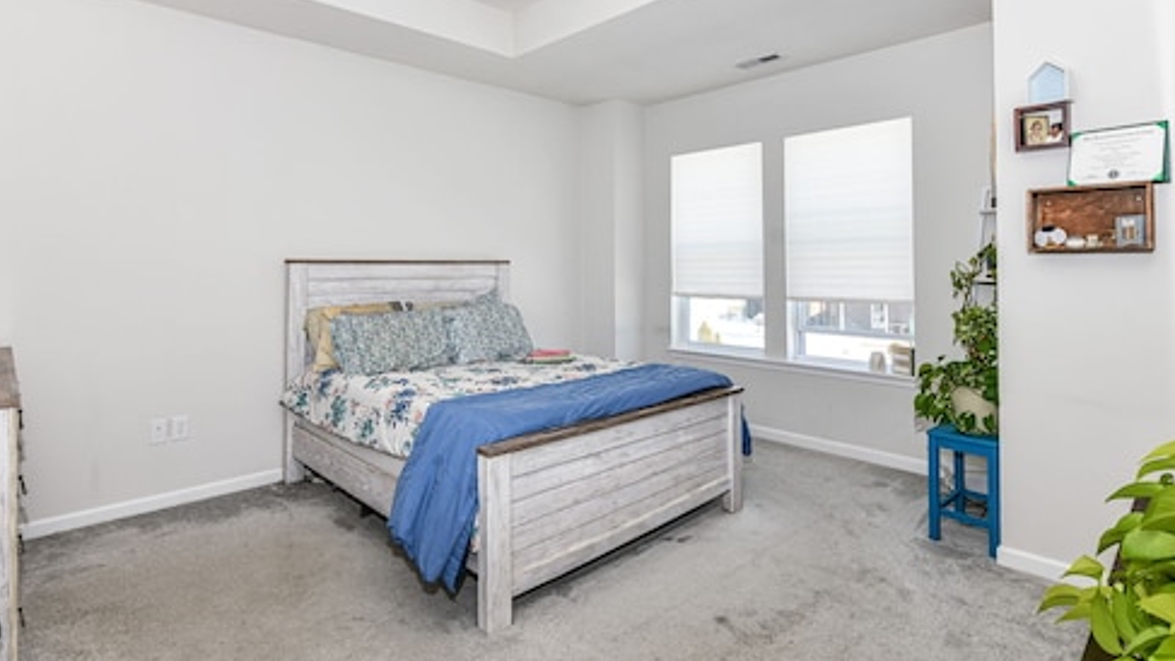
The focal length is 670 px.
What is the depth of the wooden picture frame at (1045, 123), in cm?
259.0
